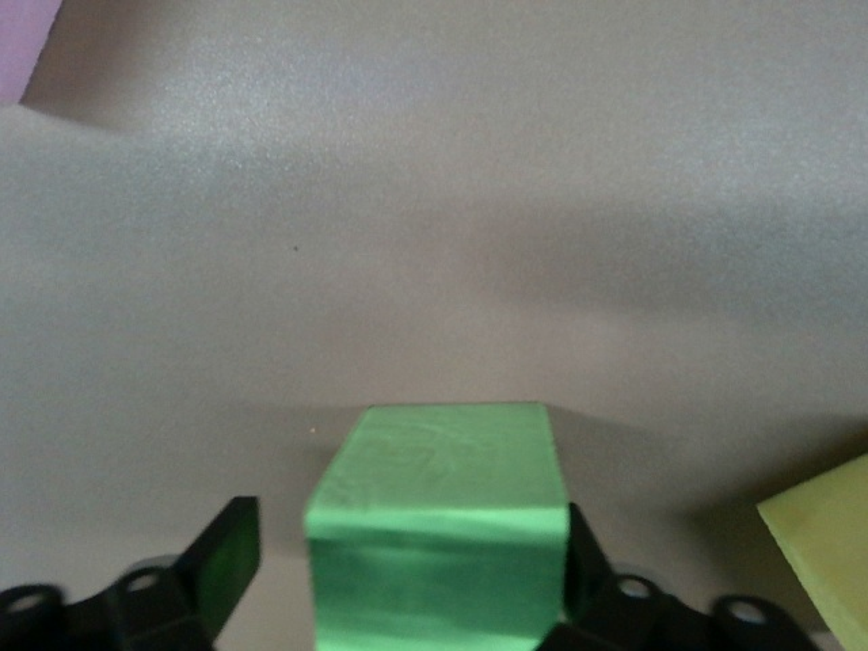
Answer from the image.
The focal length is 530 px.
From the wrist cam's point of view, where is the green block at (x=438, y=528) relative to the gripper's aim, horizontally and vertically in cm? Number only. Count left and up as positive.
[-1.1, +2.3]
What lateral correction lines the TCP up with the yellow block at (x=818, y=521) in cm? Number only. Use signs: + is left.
-12.3
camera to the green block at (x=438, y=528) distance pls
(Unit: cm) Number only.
11.5
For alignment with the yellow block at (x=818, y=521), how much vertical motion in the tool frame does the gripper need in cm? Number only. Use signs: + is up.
+0.7
